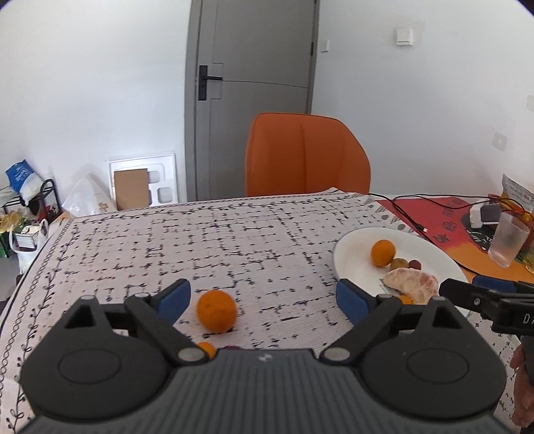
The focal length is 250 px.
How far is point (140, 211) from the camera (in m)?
0.430
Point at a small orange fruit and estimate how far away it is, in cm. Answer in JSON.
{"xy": [216, 306], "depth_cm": 22.1}
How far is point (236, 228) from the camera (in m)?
0.397
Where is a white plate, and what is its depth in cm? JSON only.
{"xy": [353, 264], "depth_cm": 31.1}
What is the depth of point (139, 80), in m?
1.216
